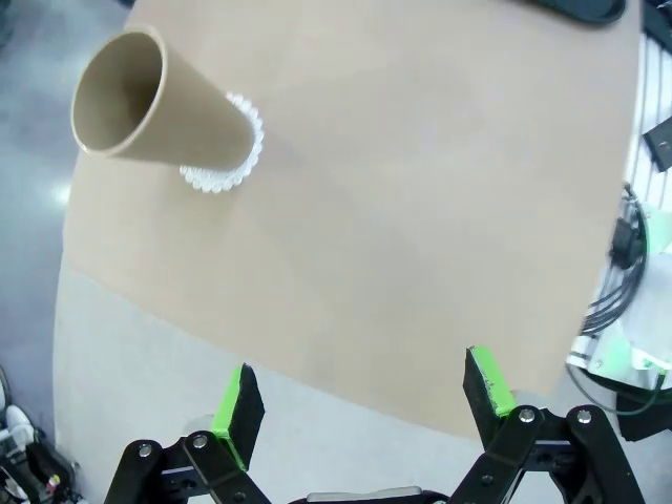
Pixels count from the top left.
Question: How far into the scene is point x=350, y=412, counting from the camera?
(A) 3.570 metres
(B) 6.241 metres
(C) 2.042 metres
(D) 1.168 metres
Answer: D

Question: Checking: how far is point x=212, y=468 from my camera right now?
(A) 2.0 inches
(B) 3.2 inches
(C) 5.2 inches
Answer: B

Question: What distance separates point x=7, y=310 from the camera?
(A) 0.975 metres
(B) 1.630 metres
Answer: B

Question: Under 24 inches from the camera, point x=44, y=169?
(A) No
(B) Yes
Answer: A

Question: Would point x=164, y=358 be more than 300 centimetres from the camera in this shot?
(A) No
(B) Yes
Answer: A

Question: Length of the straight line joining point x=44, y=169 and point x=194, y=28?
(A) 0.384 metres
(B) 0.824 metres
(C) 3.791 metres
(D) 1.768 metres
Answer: D

